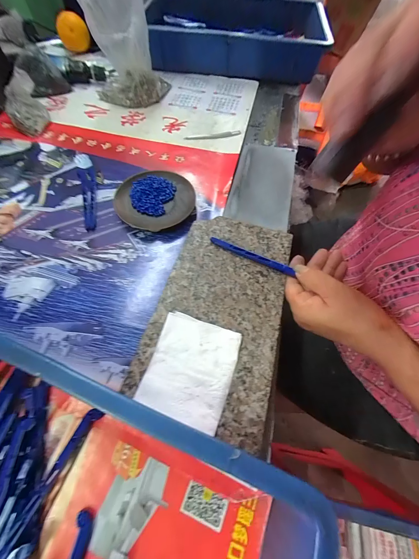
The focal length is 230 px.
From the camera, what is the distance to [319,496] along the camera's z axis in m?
0.14

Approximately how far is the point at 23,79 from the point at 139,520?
2.113 ft

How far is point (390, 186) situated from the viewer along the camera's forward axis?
233 millimetres

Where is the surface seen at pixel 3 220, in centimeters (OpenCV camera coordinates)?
(-29.1, -8.4, 32.3)

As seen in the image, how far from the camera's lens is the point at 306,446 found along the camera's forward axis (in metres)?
0.77

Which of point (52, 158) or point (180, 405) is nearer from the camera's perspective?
point (180, 405)

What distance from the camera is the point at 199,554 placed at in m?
0.17

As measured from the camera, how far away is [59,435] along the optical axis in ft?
0.68

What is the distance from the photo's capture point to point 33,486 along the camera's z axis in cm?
18.4

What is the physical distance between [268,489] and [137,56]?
2.146 feet

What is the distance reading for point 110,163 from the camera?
39.0 cm

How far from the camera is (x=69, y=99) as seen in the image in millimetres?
473

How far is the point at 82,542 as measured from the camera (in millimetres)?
175

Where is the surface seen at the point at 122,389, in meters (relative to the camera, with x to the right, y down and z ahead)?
(-0.079, 0.100, 0.208)

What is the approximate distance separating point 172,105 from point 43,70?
0.844ft

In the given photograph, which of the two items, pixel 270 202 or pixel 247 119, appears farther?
pixel 247 119

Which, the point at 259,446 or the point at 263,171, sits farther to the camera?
the point at 263,171

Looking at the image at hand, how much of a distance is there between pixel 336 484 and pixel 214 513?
29.19 inches

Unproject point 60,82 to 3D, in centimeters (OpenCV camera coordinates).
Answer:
(-30.6, -40.4, 47.0)

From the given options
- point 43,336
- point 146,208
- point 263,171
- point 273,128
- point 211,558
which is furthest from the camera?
point 273,128

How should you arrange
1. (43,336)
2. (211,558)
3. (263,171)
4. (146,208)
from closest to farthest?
1. (211,558)
2. (43,336)
3. (146,208)
4. (263,171)

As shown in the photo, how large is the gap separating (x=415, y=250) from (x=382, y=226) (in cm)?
4.1

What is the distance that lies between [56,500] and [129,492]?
62mm
